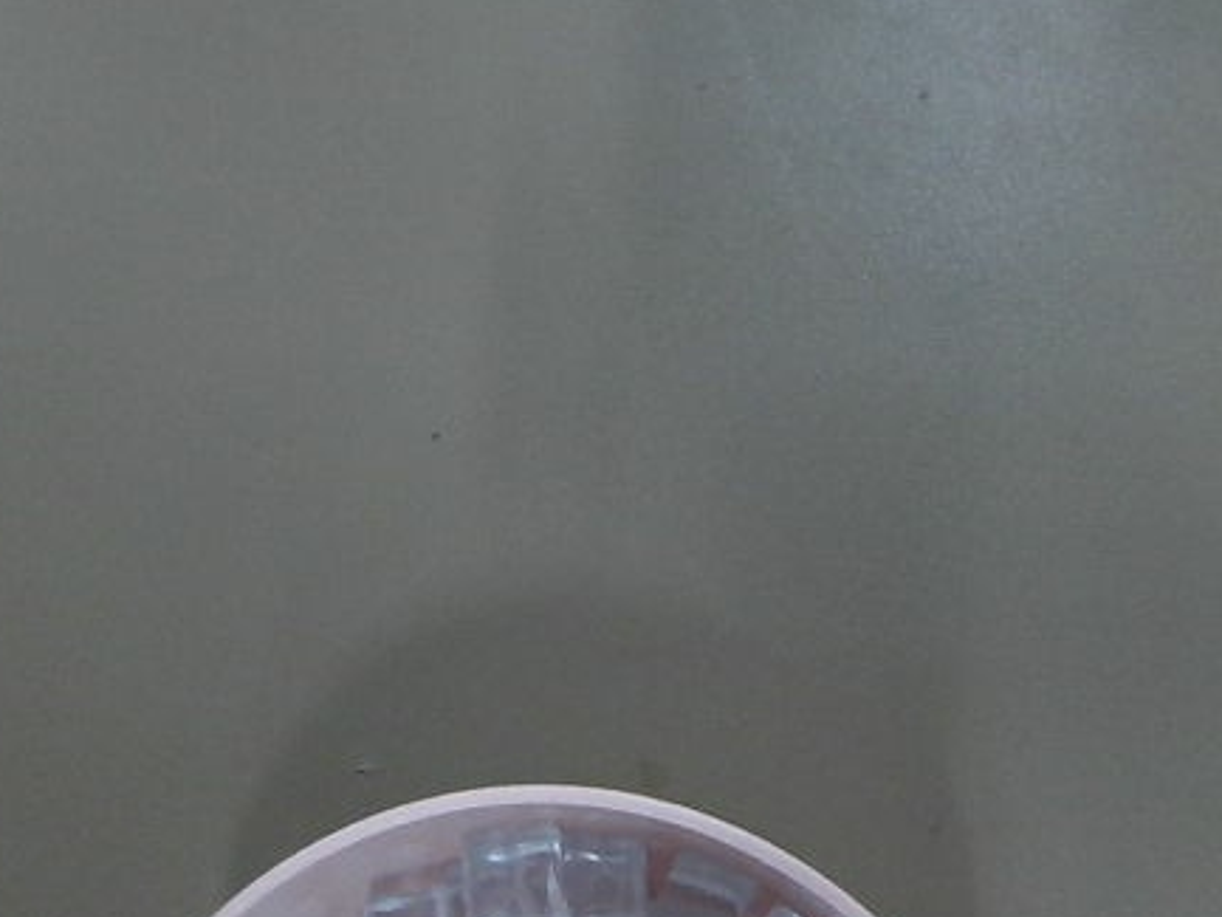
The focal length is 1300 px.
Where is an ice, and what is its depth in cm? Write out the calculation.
Pixel: (602, 867)
Opposite edges: (565, 897), (644, 897)
Size in the image = 644 - 565 = 79 px
Physical size ~ 1.8 cm
Distance from the camera = focal length * physical size / size in the image = 1300 * 1.8 / 79 = 29.6 cm
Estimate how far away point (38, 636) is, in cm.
38.4
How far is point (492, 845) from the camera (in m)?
0.297
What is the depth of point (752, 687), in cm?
35.6
